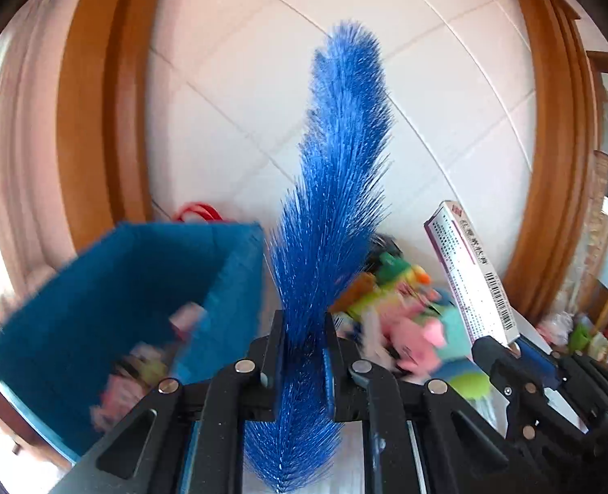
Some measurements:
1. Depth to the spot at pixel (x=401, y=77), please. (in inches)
Estimated at 24.2in.
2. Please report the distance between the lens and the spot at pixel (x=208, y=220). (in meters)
Roughly 0.728m from the viewpoint.
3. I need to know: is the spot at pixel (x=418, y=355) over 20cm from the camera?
yes
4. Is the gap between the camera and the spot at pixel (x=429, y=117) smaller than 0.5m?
no
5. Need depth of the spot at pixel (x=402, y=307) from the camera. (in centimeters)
Somewhere near 55.2cm.
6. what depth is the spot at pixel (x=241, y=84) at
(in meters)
Roughly 0.628m from the viewpoint.
